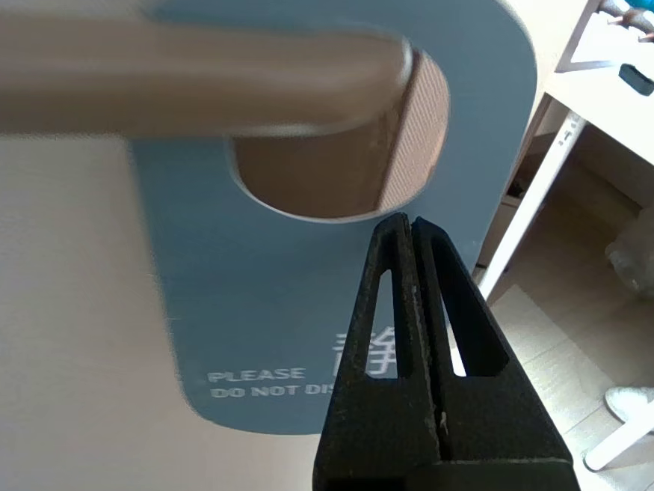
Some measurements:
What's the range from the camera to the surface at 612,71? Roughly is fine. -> 99 cm
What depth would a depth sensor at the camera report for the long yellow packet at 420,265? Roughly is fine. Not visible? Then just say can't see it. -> can't see it
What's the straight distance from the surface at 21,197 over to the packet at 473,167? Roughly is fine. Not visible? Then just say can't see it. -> can't see it
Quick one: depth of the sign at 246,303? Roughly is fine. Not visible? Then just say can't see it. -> 16 cm
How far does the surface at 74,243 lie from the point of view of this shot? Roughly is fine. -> 20 cm
